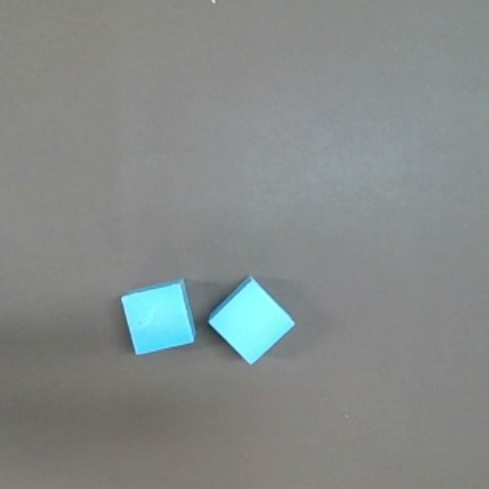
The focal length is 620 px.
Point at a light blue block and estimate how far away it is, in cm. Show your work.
Location: (250, 318)
Edge pixels: (226, 297), (274, 344)
Apparent size = sqrt((274 - 226)^2 + (344 - 297)^2) = 67 px
Real size ≈ 6.6 cm
Distance from the camera = focal length * real size / apparent size = 620 * 6.6 / 67 = 61.1 cm
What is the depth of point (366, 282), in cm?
64.7
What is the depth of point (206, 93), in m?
0.626
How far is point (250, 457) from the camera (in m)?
0.684
